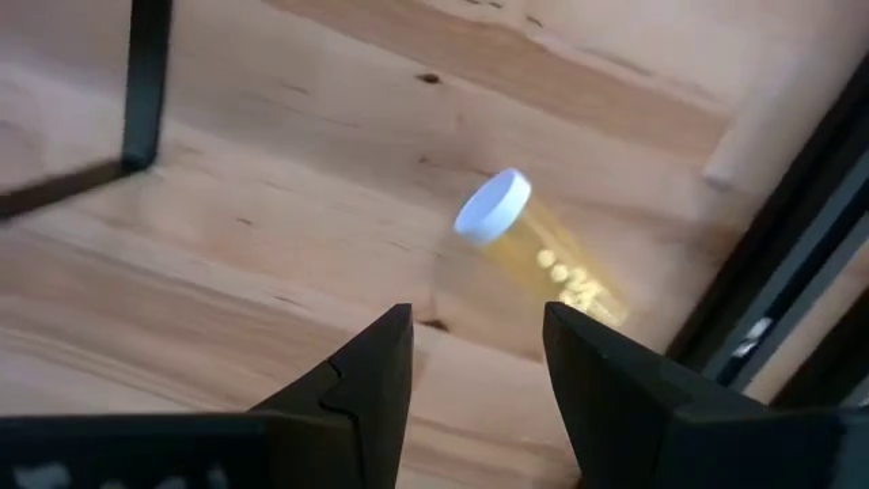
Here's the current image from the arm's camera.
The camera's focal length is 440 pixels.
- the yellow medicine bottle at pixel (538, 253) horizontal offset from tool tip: Right: 2.4 cm.
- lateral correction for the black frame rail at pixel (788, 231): Right.
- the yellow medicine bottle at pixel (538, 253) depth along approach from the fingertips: 5.3 cm.
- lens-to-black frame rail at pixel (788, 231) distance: 14.1 cm.
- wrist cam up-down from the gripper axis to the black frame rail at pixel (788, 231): Up: 1.0 cm.
